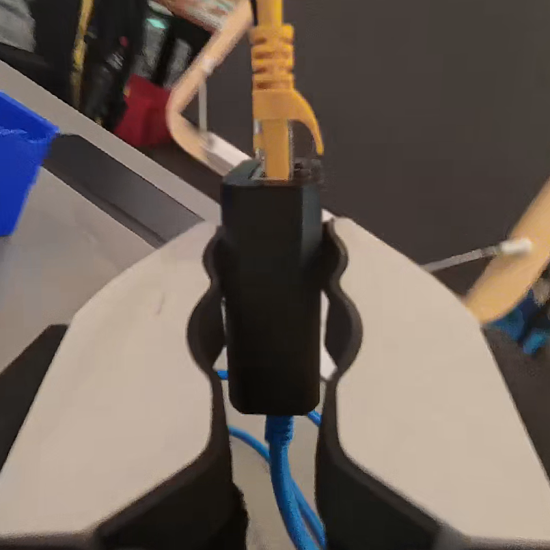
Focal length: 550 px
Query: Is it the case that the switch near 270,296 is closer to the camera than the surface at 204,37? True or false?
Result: True.
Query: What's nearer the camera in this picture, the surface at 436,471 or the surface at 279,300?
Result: The surface at 436,471.
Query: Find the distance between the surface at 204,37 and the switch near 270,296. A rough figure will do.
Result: 286 cm.
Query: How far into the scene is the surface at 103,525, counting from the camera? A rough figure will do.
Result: 6 cm.
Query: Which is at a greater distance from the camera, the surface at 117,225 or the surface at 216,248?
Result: The surface at 117,225.
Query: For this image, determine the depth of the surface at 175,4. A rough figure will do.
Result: 260 cm.
